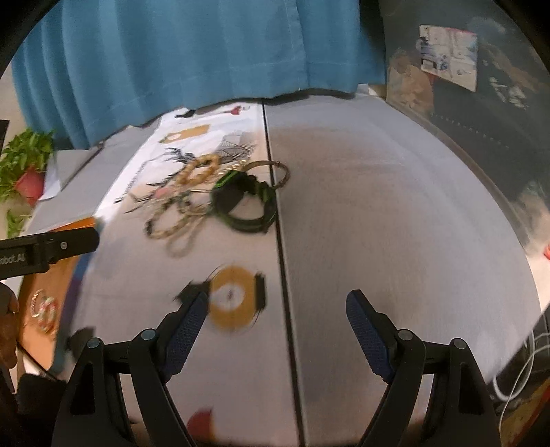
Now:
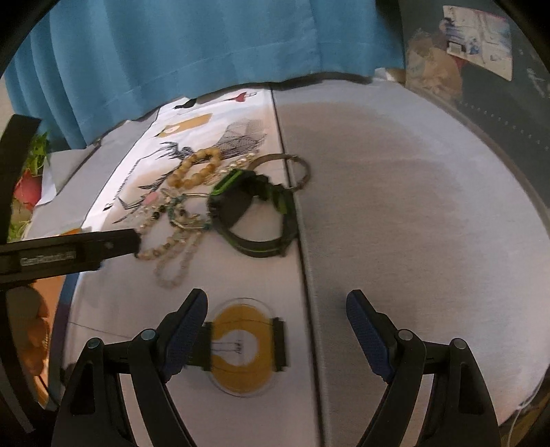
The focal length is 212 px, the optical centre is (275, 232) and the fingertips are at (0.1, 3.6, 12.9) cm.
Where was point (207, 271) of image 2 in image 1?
[208, 244]
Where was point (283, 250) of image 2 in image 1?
[265, 228]
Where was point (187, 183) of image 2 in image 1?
[192, 181]
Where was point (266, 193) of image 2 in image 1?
[254, 189]
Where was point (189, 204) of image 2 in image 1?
[194, 197]
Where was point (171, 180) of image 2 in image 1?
[177, 178]
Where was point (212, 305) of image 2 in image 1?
[211, 268]
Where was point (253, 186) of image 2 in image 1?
[245, 184]
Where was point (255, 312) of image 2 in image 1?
[243, 271]
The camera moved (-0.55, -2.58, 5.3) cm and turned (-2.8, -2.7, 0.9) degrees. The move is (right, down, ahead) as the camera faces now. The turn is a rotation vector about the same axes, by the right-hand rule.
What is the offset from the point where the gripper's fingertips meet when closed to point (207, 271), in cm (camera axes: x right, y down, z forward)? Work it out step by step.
Match in image 1: (208, 244)
Lens distortion: small
Without the rotation = (208, 244) rotated by (2.8, 2.7, -0.9) degrees = (219, 234)
Disparity in y = 234 - 271 = -37 px
Pixels from centre = 234 - 232 = 2 px
Depth = (focal length * move down - pixels from centre * move ahead) / disparity = (212 * (-2.58) - 2 * 5.3) / (-37) = (-546.96 - 10.6) / (-37) = -557.56 / (-37) = 15.1 cm
Right of the camera ~ -5.1 cm
Down from the camera ~ 2.9 cm
From the fingertips = (right, down, depth) - fingertips = (-5.1, 2.9, 15.1) - (0.1, 3.6, 12.9) = (-5.2, -0.7, 2.2) cm
If I closed now, would that point be between the fingertips? no
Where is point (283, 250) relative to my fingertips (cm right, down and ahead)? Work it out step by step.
Match in image 1: (265, 228)
Lens distortion: small
Without the rotation = (265, 228) rotated by (2.8, 2.7, -0.9) degrees = (275, 218)
Disparity in y = 218 - 250 = -32 px
Pixels from centre = 218 - 232 = -14 px
Depth = (focal length * move down - pixels from centre * move ahead) / disparity = (212 * (-2.58) - (-14) * 5.3) / (-32) = (-546.96 - (-74.2)) / (-32) = -472.76 / (-32) = 14.8 cm
Right of the camera = (x - centre x) * depth / focal length = (283 - 275) * 14.8 / 212 = 0.6 cm
Down from the camera = (y - centre y) * depth / focal length = (250 - 232) * 14.8 / 212 = 1.3 cm
From the fingertips = (right, down, depth) - fingertips = (0.6, 1.3, 14.8) - (0.1, 3.6, 12.9) = (0.5, -2.3, 1.9) cm
If I closed now, would that point be between the fingertips? no
